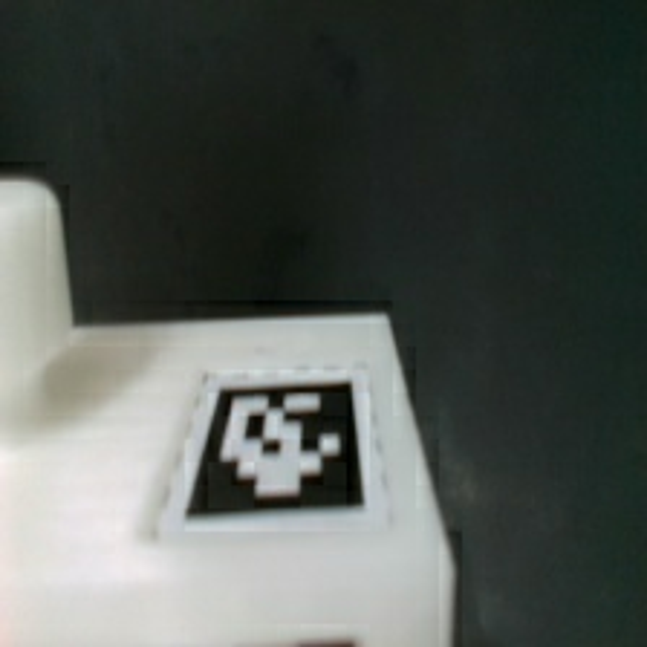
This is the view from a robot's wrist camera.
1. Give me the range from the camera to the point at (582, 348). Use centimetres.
14.2
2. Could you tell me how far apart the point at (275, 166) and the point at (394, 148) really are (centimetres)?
3.4
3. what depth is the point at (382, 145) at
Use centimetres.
13.0
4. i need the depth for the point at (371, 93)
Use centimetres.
12.7
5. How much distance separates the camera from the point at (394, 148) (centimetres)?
13.0
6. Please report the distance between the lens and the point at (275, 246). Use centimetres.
13.5
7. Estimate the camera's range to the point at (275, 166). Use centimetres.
13.0
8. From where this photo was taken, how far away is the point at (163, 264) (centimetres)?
13.5
